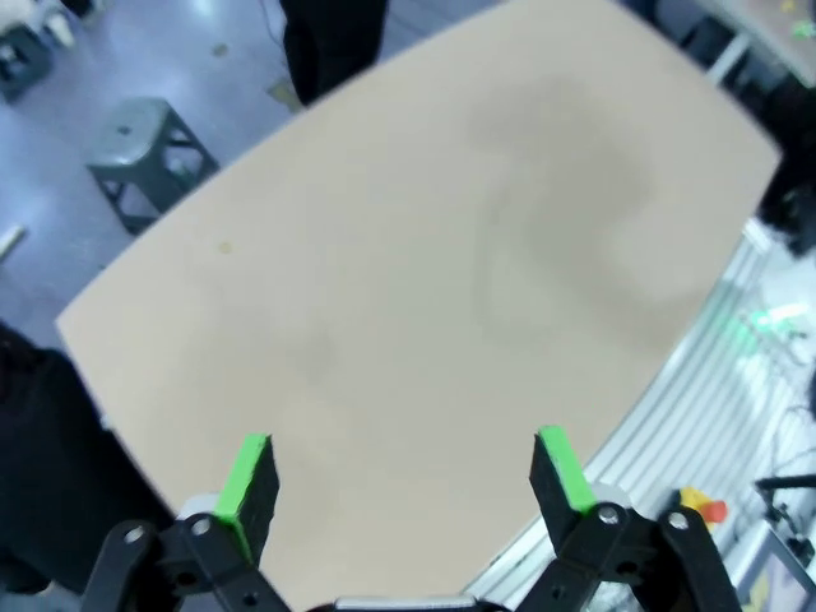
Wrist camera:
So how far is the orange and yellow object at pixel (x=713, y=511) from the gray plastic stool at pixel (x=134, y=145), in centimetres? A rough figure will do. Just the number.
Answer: 156
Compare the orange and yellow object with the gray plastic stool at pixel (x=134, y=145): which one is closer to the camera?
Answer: orange and yellow object
